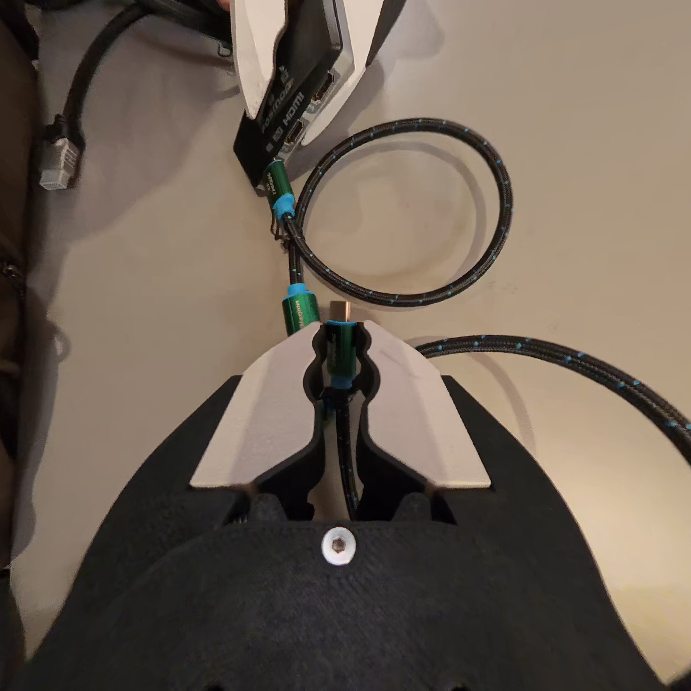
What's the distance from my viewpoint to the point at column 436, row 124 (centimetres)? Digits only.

17.5

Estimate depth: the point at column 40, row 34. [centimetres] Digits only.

24.3

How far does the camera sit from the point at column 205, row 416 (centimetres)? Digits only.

8.0

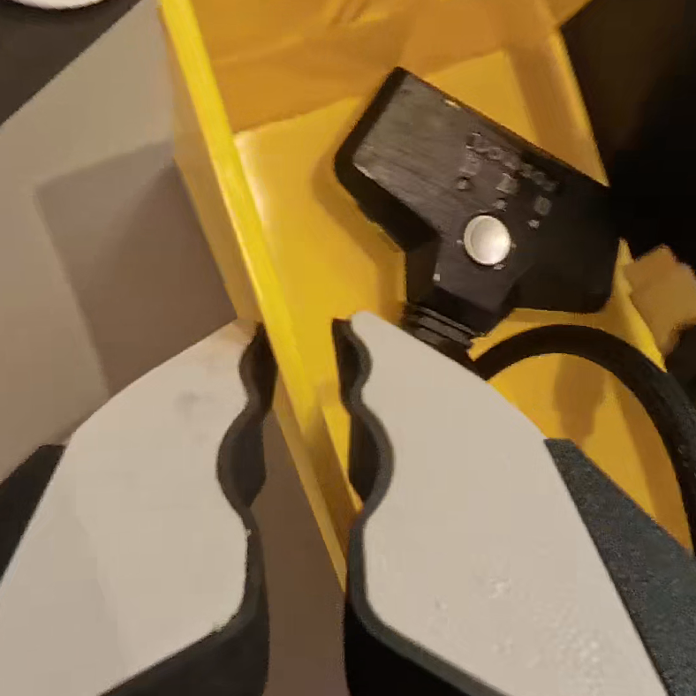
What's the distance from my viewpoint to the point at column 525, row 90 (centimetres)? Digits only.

23.3

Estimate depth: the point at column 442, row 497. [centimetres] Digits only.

8.6

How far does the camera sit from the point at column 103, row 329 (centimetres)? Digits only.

20.4

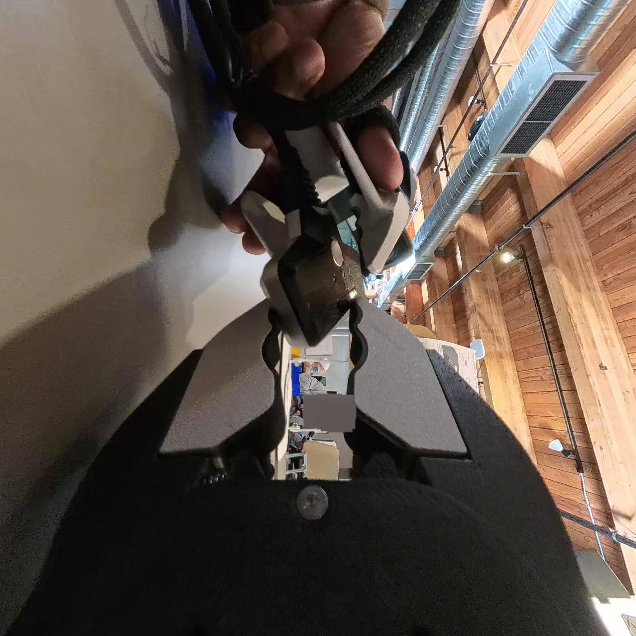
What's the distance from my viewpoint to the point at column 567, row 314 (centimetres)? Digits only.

228.8

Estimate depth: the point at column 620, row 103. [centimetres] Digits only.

216.8

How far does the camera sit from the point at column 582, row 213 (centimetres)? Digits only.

253.1

